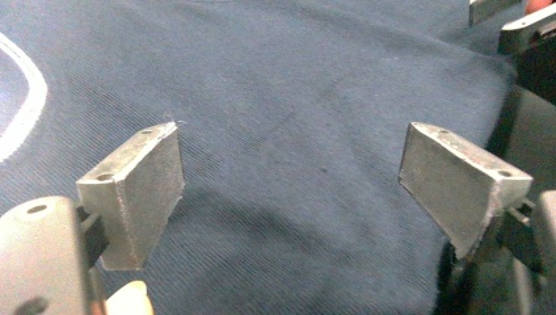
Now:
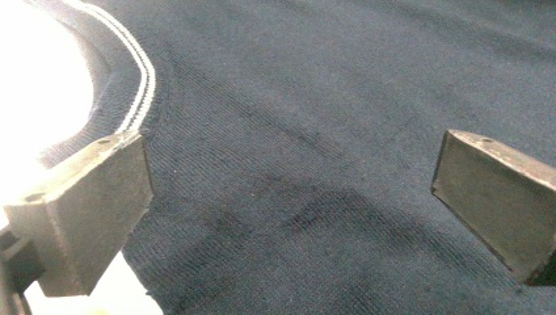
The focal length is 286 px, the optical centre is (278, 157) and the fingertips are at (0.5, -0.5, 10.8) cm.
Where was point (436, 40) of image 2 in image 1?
[334, 39]
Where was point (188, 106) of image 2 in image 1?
[77, 121]
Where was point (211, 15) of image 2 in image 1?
[119, 28]
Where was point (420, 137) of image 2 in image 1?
[293, 133]
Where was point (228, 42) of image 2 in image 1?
[130, 55]
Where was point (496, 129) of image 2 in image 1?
[367, 120]
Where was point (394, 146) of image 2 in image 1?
[266, 144]
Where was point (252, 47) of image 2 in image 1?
[152, 59]
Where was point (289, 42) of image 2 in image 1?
[190, 51]
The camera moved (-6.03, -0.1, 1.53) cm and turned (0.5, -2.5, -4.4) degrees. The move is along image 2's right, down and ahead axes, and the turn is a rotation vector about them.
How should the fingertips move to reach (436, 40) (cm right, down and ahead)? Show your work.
Match in image 1: (334, 39)
Lens distortion: small
With the camera's turn undone = (334, 39) rotated by (-0.5, 2.5, 4.4) degrees = (356, 46)
Parallax in x = 356 - 436 = -80 px
Pixels from centre = 356 - 278 = 78 px
Depth = (focal length × move right - pixels from centre × move ahead) / parallax = (286 × (-6.03) - 78 × 1.53) / (-80) = (-1724.58 - 119.34) / (-80) = -1843.92 / (-80) = 23.0 cm
Right of the camera ≈ 12.8 cm
Down from the camera ≈ -9.6 cm
From the fingertips = (right, down, depth) - fingertips = (12.8, -9.6, 23.0) - (0.5, -0.5, 10.8) = (12.3, -9.1, 12.2) cm
Between the fingers? no
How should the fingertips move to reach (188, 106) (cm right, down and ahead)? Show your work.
Match in image 1: (77, 121)
Lens distortion: small
With the camera's turn undone = (77, 121) rotated by (-0.5, 2.5, 4.4) degrees = (98, 110)
Parallax in x = 98 - 188 = -90 px
Pixels from centre = 98 - 278 = -180 px
Depth = (focal length × move right - pixels from centre × move ahead) / parallax = (286 × (-6.03) - (-180) × 1.53) / (-90) = (-1724.58 - (-275.4)) / (-90) = -1449.18 / (-90) = 16.1 cm
Right of the camera = (x - centre x) × depth / focal length = (188 - 278) × 16.1 / 286 = -5.1 cm
Down from the camera = (y - centre y) × depth / focal length = (106 - 157) × 16.1 / 286 = -2.9 cm
From the fingertips = (right, down, depth) - fingertips = (-5.1, -2.9, 16.1) - (0.5, -0.5, 10.8) = (-5.6, -2.4, 5.3) cm
Between the fingers? no
